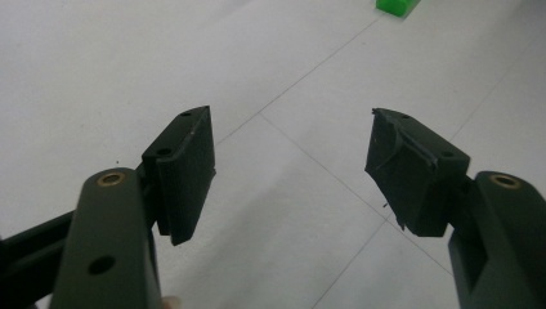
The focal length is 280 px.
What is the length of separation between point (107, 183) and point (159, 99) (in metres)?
0.113

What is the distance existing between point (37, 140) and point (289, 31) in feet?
0.578

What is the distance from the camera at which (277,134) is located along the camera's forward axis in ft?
0.534

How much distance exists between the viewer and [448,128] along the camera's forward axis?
0.162 m

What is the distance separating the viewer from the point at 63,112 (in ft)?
0.566

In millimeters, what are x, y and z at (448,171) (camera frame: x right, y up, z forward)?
(47, -5, 74)

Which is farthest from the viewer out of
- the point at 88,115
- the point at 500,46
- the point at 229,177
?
the point at 500,46

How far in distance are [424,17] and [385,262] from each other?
18.2 cm

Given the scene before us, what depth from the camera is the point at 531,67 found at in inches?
7.18

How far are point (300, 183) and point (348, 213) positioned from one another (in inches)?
1.11

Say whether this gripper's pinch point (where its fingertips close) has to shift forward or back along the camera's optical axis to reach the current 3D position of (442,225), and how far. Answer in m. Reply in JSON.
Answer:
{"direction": "back", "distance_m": 0.026}

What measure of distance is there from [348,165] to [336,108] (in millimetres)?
38

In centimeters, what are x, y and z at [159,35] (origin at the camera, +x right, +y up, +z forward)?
(-8.5, 8.8, 20.6)

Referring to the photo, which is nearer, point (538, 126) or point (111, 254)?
point (111, 254)

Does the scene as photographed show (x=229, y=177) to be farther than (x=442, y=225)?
Yes

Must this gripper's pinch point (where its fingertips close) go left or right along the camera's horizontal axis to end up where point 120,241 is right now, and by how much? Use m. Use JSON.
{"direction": "left", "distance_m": 0.037}

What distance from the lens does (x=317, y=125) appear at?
165 millimetres

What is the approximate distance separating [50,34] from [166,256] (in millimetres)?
197

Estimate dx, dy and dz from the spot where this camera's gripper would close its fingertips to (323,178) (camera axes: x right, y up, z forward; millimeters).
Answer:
(22, -17, 42)

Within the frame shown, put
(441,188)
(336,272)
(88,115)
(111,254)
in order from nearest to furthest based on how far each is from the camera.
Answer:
1. (111,254)
2. (441,188)
3. (336,272)
4. (88,115)

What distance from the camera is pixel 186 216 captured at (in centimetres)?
8.6

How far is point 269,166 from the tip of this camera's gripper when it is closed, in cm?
4.7

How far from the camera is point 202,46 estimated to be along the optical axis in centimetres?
19.9

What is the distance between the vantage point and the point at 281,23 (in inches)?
8.23

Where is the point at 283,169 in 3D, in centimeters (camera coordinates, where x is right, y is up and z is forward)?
(0.6, -0.8, 15.2)

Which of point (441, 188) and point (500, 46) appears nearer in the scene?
point (441, 188)

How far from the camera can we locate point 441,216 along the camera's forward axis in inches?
3.16
